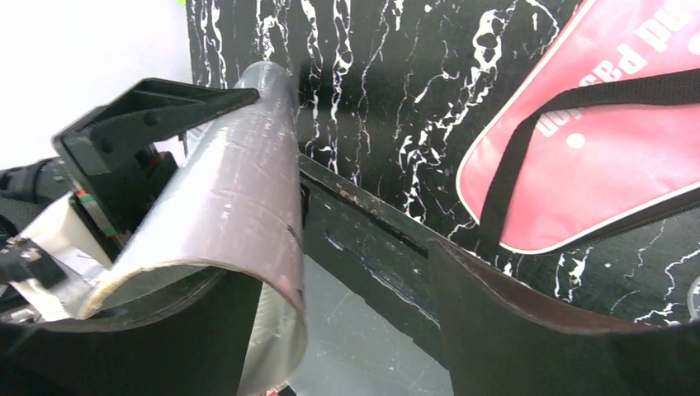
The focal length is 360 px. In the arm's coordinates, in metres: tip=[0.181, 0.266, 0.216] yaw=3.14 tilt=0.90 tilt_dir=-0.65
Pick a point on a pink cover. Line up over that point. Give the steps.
Pink cover: at (613, 157)
Spot straight below the gripper: (517, 168)
Error right in the picture ≈ 0.055 m
Error up in the picture ≈ 0.017 m
Picture right, in the arm's axes = (cos(yaw), sin(yaw)) = (cos(3.14), sin(3.14)) = (-1.000, 0.002)
Picture up, in the arm's axes = (-sin(yaw), cos(yaw)) = (-0.002, -1.000)
Move = error right · picture right + error up · picture up = 0.055 · (-1.000, 0.002) + 0.017 · (-0.002, -1.000) = (-0.055, -0.017) m
Target = tip + move = (0.181, 0.266) + (-0.055, -0.017) = (0.126, 0.249) m
Distance to move = √((-0.055)² + (-0.017)²) = 0.058 m
Lined up before moving (within 0.02 m)? 0.058 ≥ 0.02, so no
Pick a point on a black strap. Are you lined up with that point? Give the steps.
Black strap: at (667, 90)
Spot straight below the gripper: (517, 168)
Error right in the picture ≈ 0.071 m
Error up in the picture ≈ 0.059 m
Picture right, in the arm's axes = (cos(yaw), sin(yaw)) = (cos(3.14), sin(3.14)) = (-1.000, 0.002)
Picture up, in the arm's axes = (-sin(yaw), cos(yaw)) = (-0.002, -1.000)
Move = error right · picture right + error up · picture up = 0.071 · (-1.000, 0.002) + 0.059 · (-0.002, -1.000) = (-0.071, -0.059) m
Target = tip + move = (0.181, 0.266) + (-0.071, -0.059) = (0.110, 0.207) m
Distance to move = √((-0.071)² + (-0.059)²) = 0.092 m
Lined up (within 0.02 m)? 0.092 ≥ 0.02, so no
